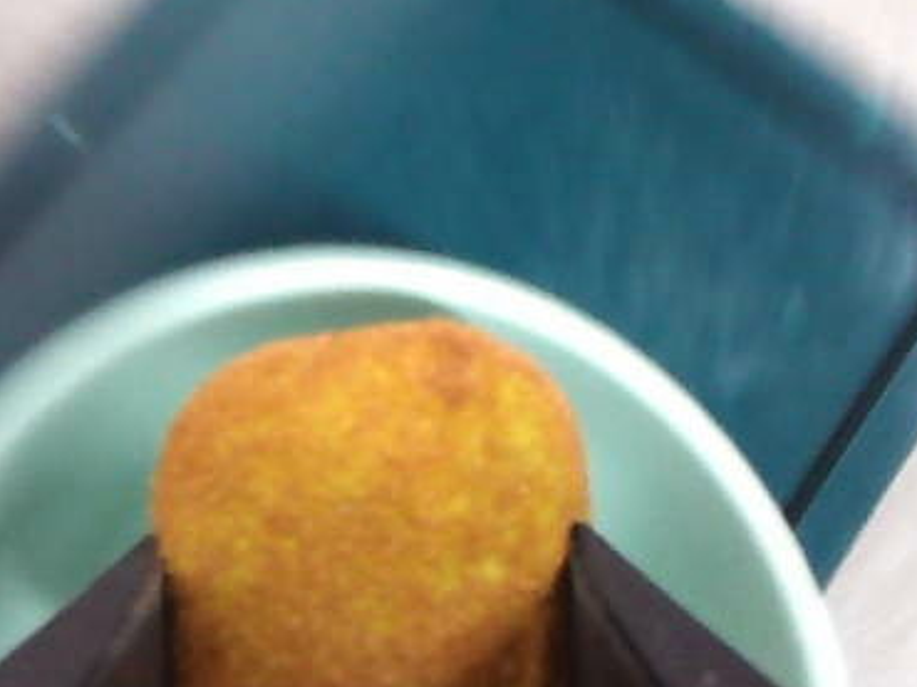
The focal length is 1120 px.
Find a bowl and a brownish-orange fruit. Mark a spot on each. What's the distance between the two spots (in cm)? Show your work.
Bowl: at (23, 502), depth: about 16.1 cm
Brownish-orange fruit: at (370, 492), depth: about 10.3 cm
Offset across the image: about 5.1 cm
Depth offset = 16.1 - 10.3 = 5.8 cm
Straight-line distance = sqrt(offset across the image^2 + depth offset^2) = sqrt(5.1^2 + 5.8^2) = 7.7 cm
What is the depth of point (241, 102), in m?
0.226
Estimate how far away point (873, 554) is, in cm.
21.3
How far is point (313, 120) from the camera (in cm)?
22.6
